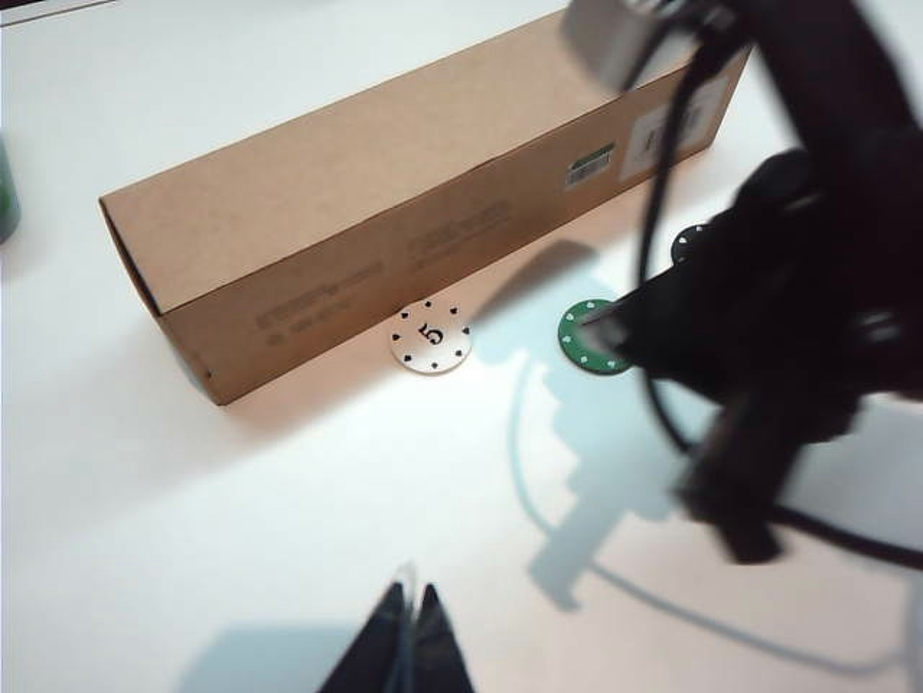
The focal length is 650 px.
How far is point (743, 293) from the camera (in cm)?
14.8
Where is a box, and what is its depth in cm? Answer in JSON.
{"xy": [267, 249], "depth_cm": 23.6}
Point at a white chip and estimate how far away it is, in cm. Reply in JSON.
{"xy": [430, 335], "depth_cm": 29.6}
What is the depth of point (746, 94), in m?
0.388
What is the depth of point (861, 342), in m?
0.133
